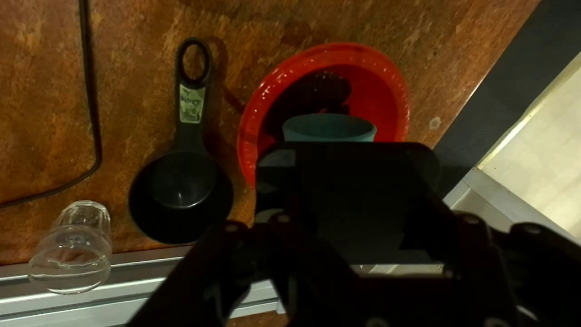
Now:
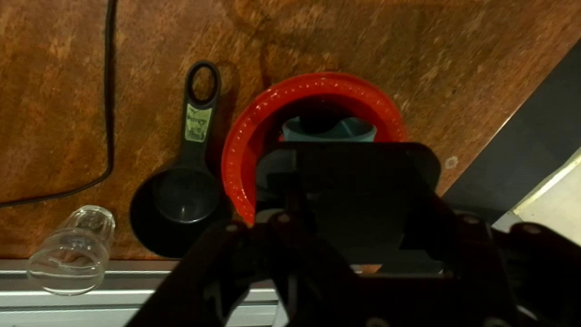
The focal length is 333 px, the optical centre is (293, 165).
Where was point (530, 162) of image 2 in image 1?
[491, 119]
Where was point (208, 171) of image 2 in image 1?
[205, 153]
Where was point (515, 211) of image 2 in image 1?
[479, 167]
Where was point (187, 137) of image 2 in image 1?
[182, 119]
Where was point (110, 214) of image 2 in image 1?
[103, 207]
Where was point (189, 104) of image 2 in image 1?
[181, 85]
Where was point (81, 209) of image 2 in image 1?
[73, 205]
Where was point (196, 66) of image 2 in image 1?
[184, 44]
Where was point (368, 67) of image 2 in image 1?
[354, 34]
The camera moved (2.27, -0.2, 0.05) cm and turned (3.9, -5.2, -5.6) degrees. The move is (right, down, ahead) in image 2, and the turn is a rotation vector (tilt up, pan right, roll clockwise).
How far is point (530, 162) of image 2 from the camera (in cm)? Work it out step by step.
Match in image 1: (491, 119)
Lens distortion: small
Without the rotation = (491, 119) rotated by (-3.9, 5.2, 5.6) degrees = (536, 162)
Shift in x = 536 - 530 = 6 px, too small to triangulate
Depth ≈ 144.1 cm
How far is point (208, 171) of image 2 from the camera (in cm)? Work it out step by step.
Match in image 1: (205, 153)
Lens distortion: small
Without the rotation = (205, 153) rotated by (-3.9, 5.2, 5.6) degrees = (237, 169)
Shift in x = 237 - 208 = 29 px
Pixels from centre = 237 - 293 = -56 px
Depth = (focal length * move right - pixels from centre * move ahead) / shift = (333 * 2.27 - (-56) * 0.05) / 29 = (755.91 - (-2.8)) / 29 = 758.71 / 29 = 26.2 cm
